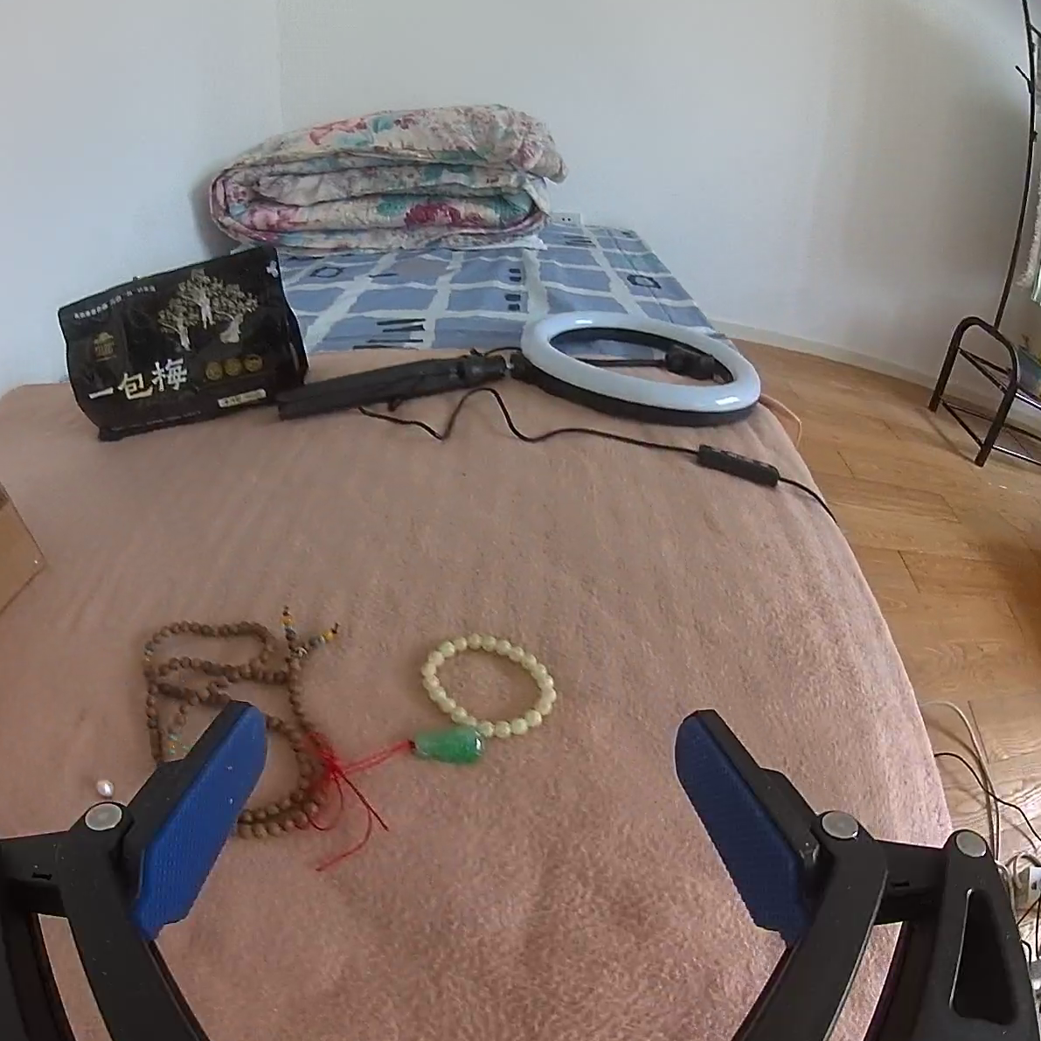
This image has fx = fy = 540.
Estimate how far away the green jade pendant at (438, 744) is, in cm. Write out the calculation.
Actual size ≈ 3.3 cm
Opposite edges: (412, 744), (484, 744)
Apparent size = 484 - 412 = 72 px
Distance from the camera = focal length · actual size / apparent size = 540 · 3.3 / 72 = 24.8 cm
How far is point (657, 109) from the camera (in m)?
1.03
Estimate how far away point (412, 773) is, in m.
0.23
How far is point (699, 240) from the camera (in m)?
1.29
